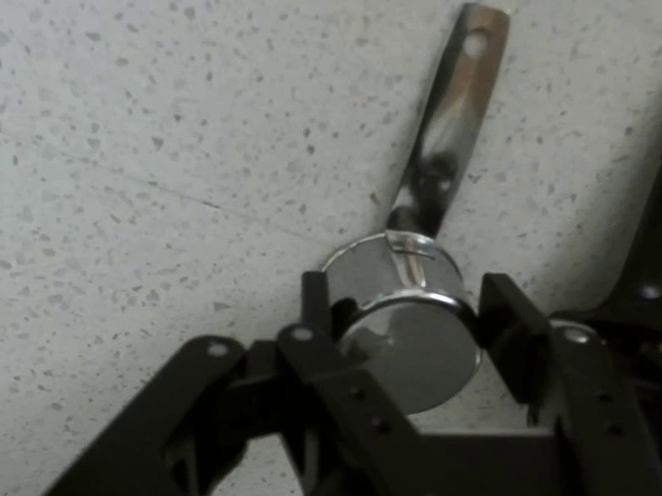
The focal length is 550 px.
Query: Along the viewing direction, how far away is the spot at pixel (x=25, y=61)?
Result: Its depth is about 149 mm.
Query: Is the distance from the camera to the spot at pixel (x=57, y=159) greater than the distance to the spot at pixel (x=225, y=351)? (yes/no)
Result: yes
Query: From the camera, how far is the spot at pixel (x=74, y=180)?
Result: The spot at pixel (x=74, y=180) sits about 165 mm away.
